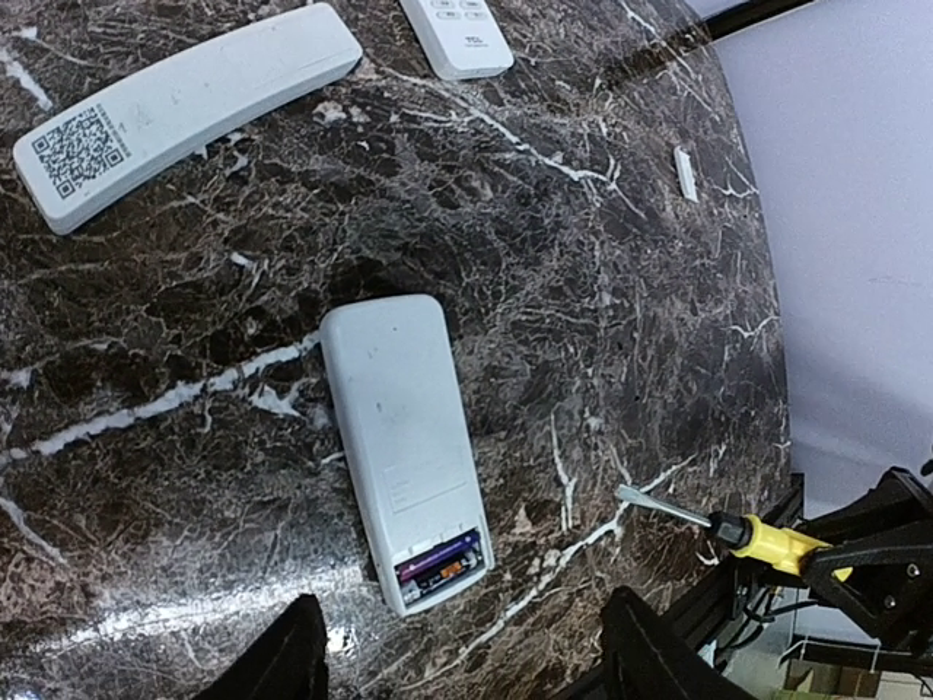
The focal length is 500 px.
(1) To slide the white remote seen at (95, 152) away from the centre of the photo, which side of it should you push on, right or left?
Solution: right
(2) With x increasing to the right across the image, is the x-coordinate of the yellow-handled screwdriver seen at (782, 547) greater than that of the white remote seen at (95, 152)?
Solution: yes
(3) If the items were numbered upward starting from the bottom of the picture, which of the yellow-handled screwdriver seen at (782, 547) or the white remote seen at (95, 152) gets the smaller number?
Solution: the yellow-handled screwdriver
